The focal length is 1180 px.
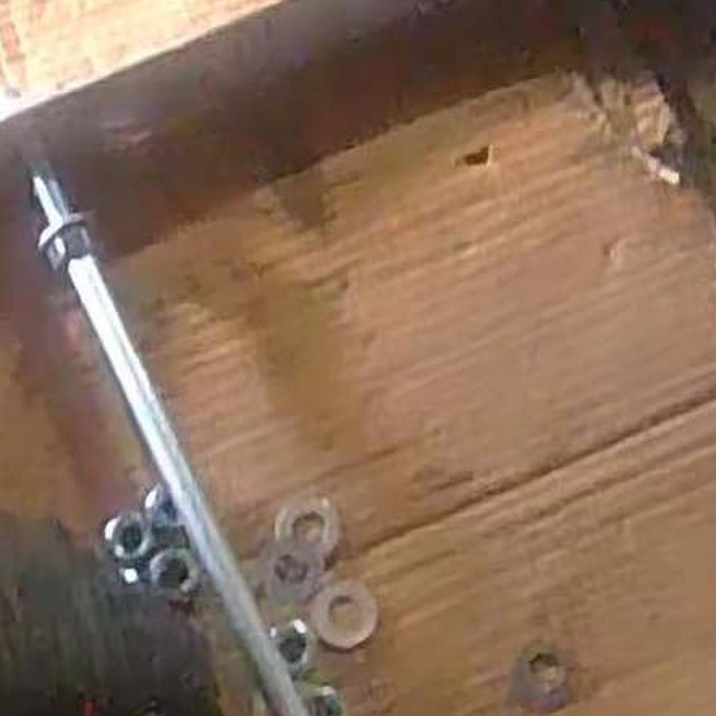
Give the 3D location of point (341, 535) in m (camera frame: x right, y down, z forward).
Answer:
(-0.006, 0.070, 0.465)

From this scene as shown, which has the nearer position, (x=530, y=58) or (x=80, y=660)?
(x=80, y=660)

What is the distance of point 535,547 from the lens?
0.464 m

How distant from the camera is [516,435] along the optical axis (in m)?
0.476

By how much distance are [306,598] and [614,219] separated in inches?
8.02

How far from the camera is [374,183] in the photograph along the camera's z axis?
19.86 inches

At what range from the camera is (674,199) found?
0.503m

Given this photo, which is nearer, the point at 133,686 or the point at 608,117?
the point at 133,686

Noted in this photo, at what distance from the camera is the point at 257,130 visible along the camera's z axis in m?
0.505

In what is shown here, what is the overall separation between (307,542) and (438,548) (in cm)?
5.1

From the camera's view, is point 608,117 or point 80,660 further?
point 608,117

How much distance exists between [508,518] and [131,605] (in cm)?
14.8

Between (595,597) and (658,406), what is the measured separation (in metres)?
0.081

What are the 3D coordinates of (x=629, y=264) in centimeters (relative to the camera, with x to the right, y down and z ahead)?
(11.4, -3.9, 49.3)

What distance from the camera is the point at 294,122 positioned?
507 mm

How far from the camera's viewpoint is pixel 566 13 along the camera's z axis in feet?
1.701

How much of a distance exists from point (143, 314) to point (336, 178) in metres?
0.100

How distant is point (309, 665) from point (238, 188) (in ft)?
0.650

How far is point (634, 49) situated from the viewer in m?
0.522

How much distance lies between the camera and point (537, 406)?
1.570 ft

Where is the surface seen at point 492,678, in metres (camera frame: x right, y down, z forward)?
(0.051, 0.121, 0.449)
